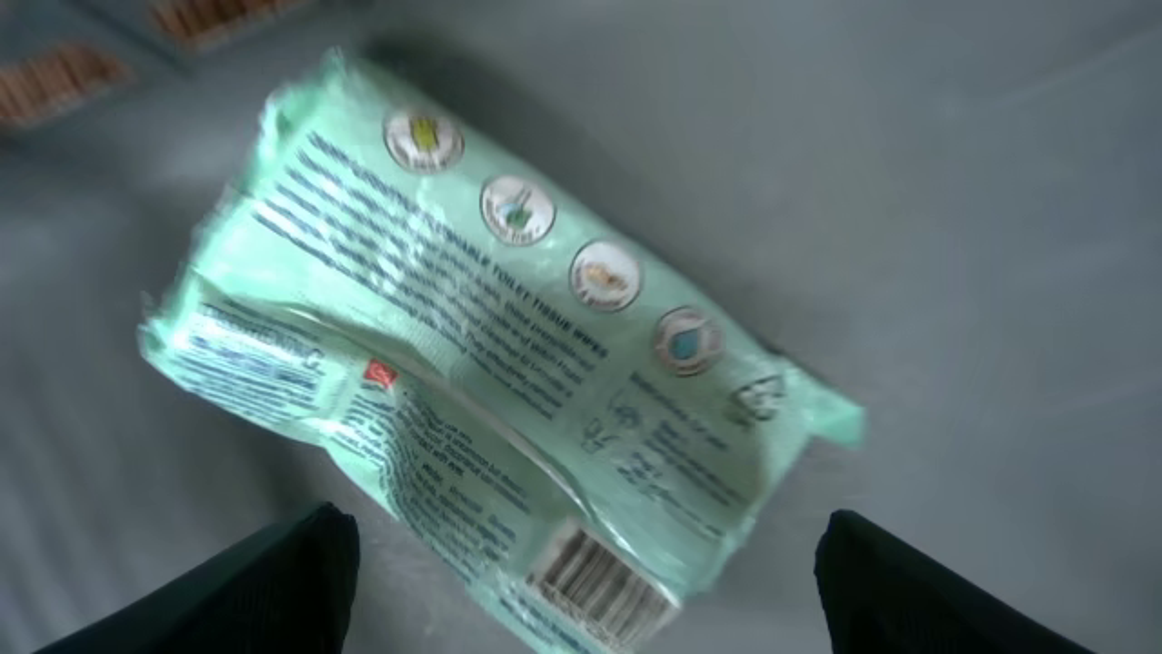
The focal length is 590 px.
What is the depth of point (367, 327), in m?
0.104
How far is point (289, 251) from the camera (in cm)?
9.9
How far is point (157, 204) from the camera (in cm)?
12.3
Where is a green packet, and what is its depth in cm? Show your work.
Location: (413, 311)
Edge pixels: (386, 509), (600, 220)
Span in the image = sqrt((600 - 386)**2 + (509 - 220)**2) = 360 px
Physical span ~ 6.7 cm
Distance from the camera = focal length * physical span / span in the image = 590 * 6.7 / 360 = 11.0 cm
